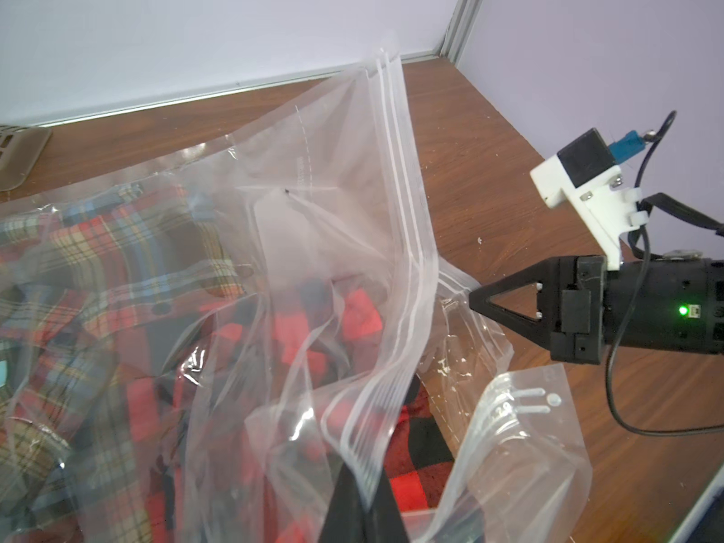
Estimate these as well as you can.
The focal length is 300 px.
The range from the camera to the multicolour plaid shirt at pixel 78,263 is 290 millimetres.
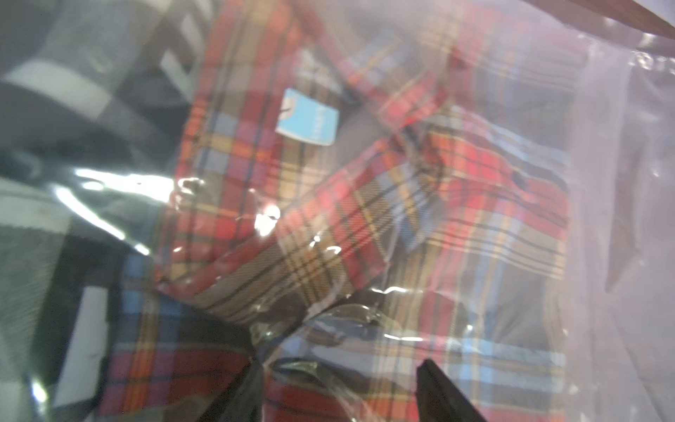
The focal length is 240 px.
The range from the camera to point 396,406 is 130 millimetres.
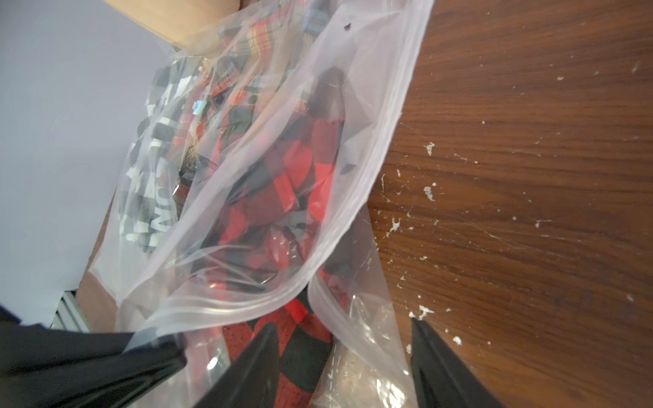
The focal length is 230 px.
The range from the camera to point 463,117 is 203 millimetres.
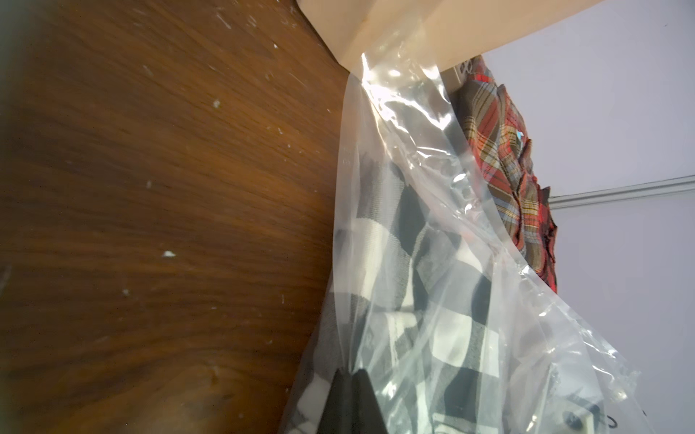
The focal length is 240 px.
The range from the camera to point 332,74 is 173 millimetres.
